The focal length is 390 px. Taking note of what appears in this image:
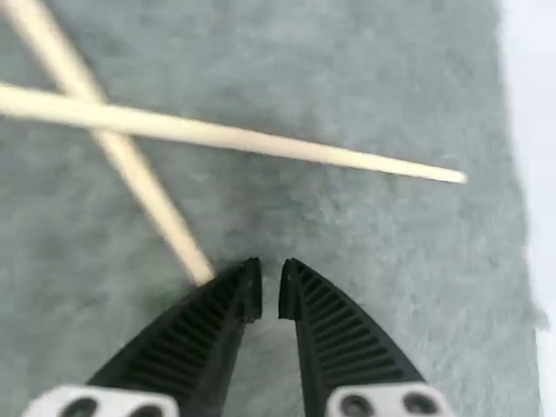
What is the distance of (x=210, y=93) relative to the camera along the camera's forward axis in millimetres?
129

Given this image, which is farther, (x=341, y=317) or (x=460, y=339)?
(x=460, y=339)

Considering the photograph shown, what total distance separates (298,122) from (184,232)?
0.062 meters

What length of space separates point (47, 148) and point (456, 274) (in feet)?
0.711

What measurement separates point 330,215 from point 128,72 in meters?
0.094

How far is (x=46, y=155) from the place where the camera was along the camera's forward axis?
0.100 meters

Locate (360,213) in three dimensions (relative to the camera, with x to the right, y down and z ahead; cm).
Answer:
(3.8, 0.4, 17.7)

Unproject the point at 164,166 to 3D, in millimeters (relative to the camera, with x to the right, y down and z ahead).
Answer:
(-34, -12, 121)

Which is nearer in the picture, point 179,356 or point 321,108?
point 179,356

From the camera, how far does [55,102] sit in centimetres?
10.0

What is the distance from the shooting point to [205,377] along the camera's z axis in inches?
3.36

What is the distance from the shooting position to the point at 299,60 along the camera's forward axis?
15.0 centimetres

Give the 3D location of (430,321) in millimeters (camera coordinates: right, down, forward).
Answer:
(87, 64, 220)

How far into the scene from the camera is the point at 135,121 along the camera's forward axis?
0.112 meters

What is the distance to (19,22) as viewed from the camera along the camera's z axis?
9.4 centimetres

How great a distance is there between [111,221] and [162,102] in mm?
38

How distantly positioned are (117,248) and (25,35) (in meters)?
0.059

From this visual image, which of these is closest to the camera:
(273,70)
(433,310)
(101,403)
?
(101,403)

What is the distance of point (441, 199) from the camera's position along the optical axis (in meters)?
0.214

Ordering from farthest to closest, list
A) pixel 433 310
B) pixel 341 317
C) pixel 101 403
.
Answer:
1. pixel 433 310
2. pixel 341 317
3. pixel 101 403

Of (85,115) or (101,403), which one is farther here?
(85,115)

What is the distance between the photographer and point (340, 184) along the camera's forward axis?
167mm

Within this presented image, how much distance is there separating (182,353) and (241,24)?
10.4cm
